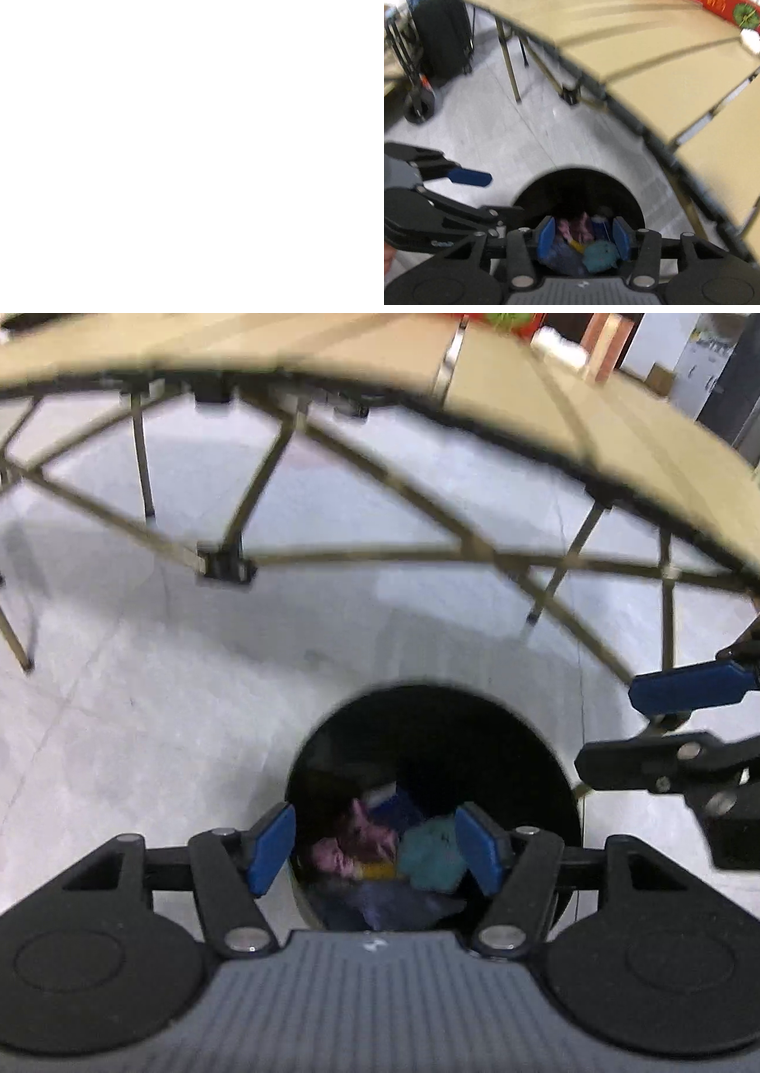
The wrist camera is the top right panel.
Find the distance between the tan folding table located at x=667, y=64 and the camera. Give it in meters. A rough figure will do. 0.14 meters from the camera.
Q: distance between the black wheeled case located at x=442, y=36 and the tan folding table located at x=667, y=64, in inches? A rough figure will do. I get 43 inches.
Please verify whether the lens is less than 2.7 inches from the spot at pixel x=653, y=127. no
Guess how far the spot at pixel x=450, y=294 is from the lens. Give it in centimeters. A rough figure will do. The spot at pixel x=450, y=294 sits about 4 centimeters away.
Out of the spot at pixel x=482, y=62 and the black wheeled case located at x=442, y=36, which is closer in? The black wheeled case located at x=442, y=36 sits closer.
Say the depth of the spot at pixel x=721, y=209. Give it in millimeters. Maybe 78 millimeters.
